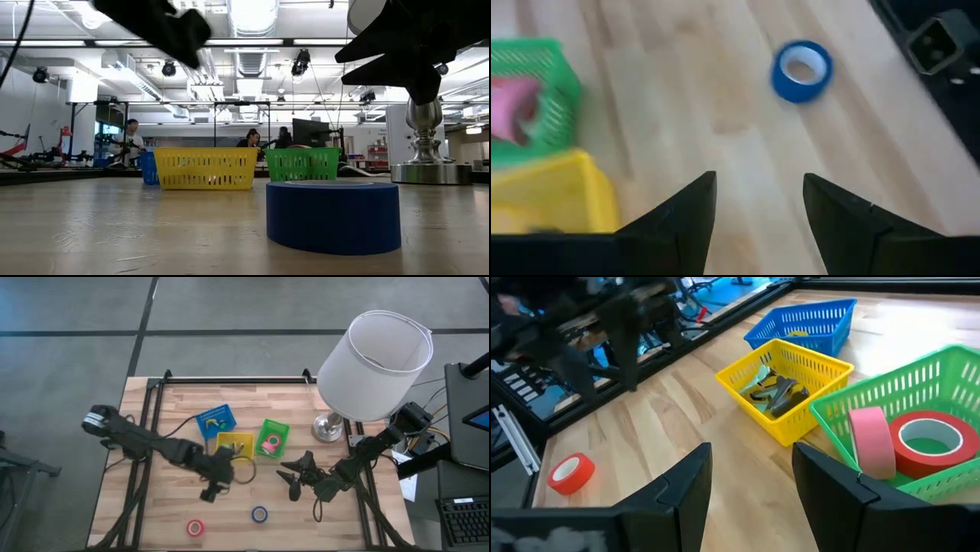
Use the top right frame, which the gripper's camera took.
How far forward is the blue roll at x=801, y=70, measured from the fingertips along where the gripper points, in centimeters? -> 18.9
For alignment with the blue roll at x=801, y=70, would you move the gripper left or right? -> right
